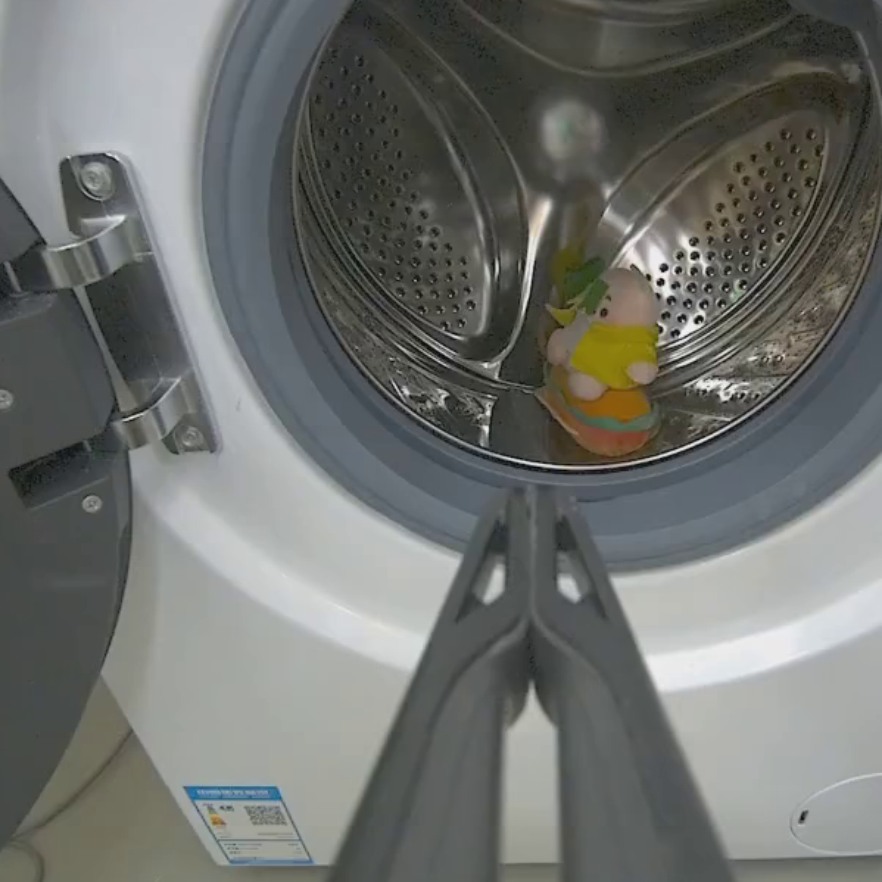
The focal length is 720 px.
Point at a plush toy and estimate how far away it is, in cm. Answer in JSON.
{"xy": [601, 346], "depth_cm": 62.7}
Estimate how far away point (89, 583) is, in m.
0.319
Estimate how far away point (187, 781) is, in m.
0.502
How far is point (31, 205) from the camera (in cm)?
28.5
